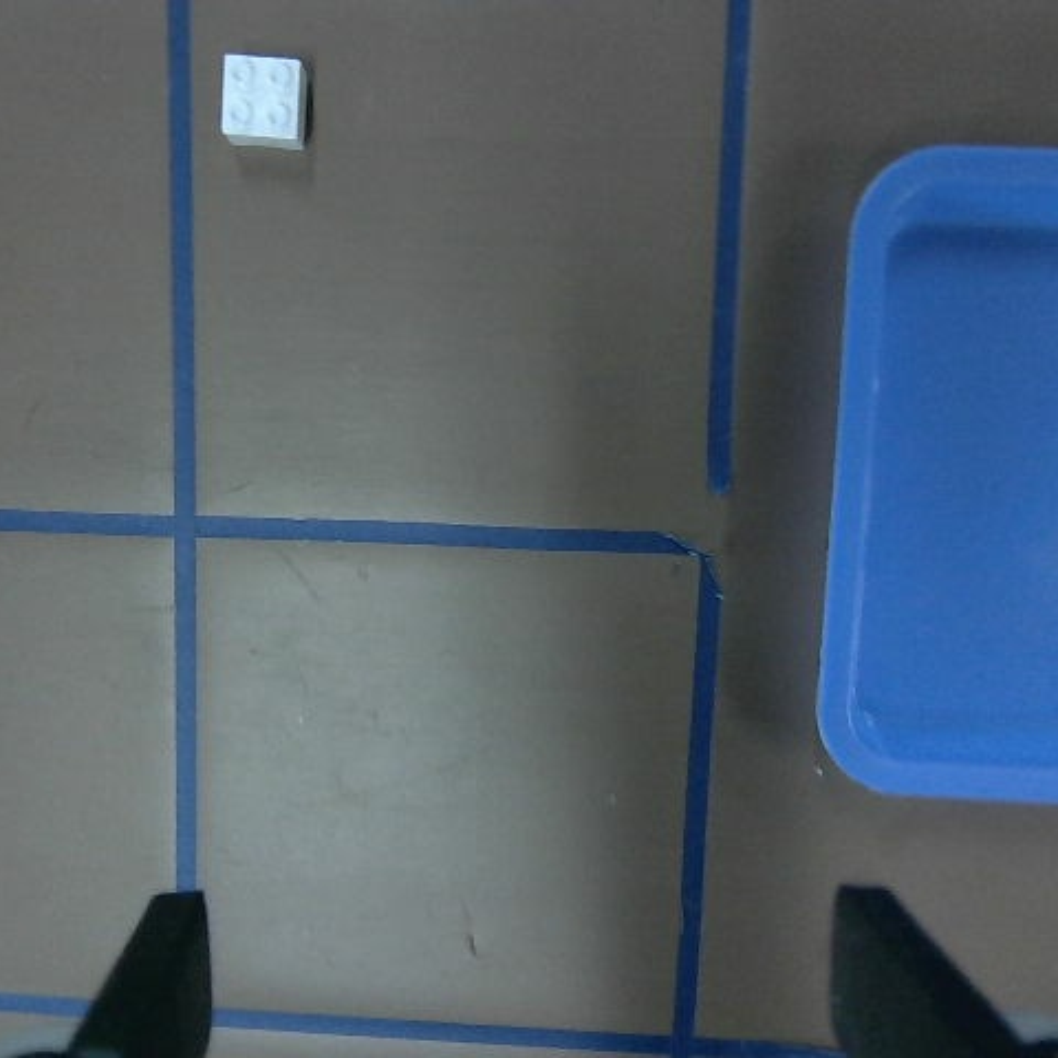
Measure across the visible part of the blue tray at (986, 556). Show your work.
True size ≈ 26.9 cm
Edge pixels: (981, 148), (981, 796)
Size in the image = 796 - 148 = 648 px
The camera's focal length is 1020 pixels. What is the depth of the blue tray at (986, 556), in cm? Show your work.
Depth = focal length · true size / size in the image = 1020 · 26.9 / 648 = 42.3 cm
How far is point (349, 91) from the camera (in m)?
0.449
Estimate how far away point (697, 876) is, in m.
0.482
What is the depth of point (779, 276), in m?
0.447
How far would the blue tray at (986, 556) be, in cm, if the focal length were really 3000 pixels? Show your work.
Depth = focal length · true size / size in the image = 3000 · 26.9 / 648 = 124.5 cm
